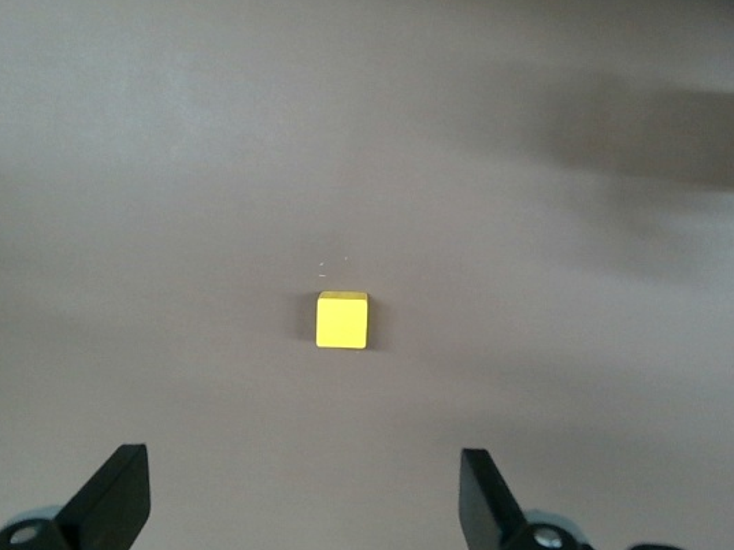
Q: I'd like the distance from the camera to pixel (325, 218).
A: Pixel (325, 218) sits about 0.561 metres away.
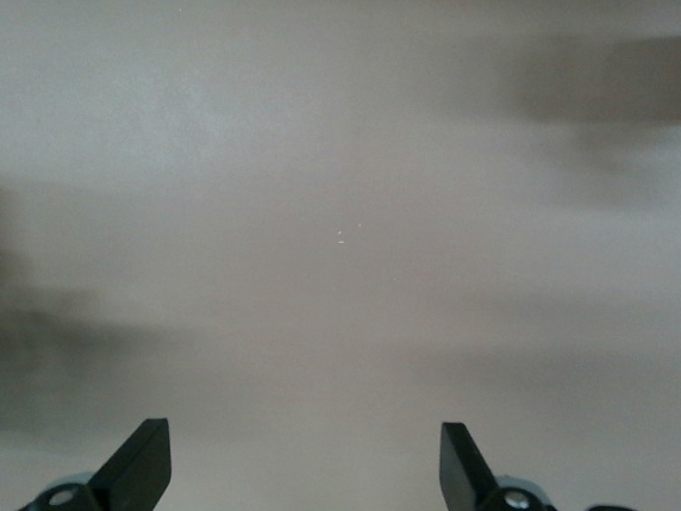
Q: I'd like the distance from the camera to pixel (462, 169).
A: Pixel (462, 169) sits about 0.566 metres away.
